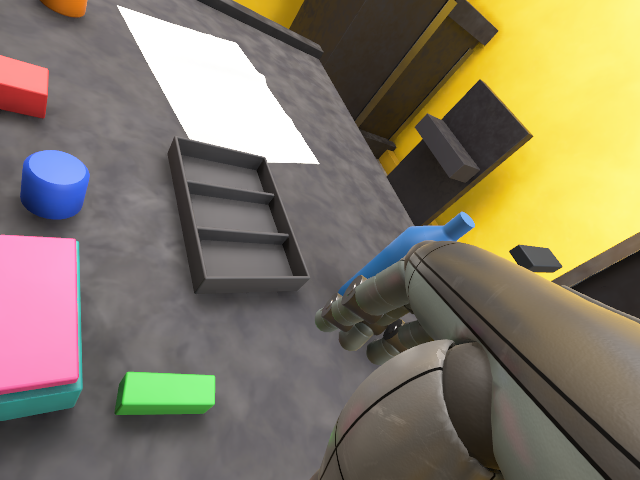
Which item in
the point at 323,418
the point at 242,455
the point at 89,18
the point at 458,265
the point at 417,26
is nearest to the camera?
the point at 458,265

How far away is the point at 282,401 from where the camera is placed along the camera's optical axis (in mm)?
386

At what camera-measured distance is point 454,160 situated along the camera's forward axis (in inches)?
73.39

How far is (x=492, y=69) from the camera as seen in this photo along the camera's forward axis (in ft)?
7.170

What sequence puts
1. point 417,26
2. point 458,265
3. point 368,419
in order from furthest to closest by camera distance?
point 417,26 > point 458,265 > point 368,419

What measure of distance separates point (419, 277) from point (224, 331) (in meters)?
0.318

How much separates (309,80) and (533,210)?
1.560m

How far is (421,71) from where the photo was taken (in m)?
2.280

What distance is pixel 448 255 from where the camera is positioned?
11.8cm

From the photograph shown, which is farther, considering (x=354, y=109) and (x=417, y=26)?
(x=354, y=109)

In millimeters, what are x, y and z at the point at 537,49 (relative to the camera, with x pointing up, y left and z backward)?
(1031, -1177, -1999)

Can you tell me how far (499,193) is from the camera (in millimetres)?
2109

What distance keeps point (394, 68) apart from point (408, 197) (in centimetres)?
74.1

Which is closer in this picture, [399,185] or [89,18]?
[89,18]

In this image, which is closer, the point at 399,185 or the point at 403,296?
the point at 403,296

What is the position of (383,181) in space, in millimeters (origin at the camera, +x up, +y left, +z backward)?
(133, -145, -843)

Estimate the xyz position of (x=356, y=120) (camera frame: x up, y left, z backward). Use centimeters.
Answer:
(74.8, -22.8, -231.1)

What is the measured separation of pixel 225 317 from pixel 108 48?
0.472 metres

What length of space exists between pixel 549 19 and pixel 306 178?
208.4 centimetres

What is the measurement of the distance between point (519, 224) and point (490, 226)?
0.522 ft

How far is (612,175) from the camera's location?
5.618 feet

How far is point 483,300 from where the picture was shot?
9.0 cm

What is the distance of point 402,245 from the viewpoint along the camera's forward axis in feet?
1.418
